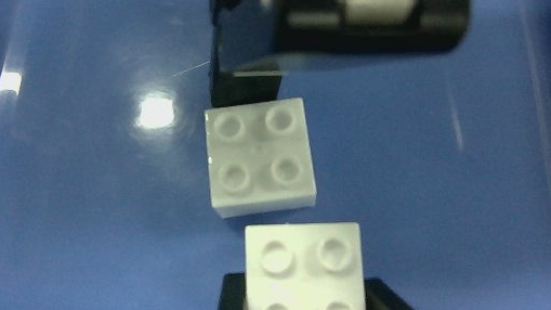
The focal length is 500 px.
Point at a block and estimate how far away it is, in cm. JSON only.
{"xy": [303, 269], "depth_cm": 13.4}
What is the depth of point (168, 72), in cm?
18.8
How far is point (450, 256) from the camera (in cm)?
16.0
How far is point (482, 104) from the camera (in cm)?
17.6
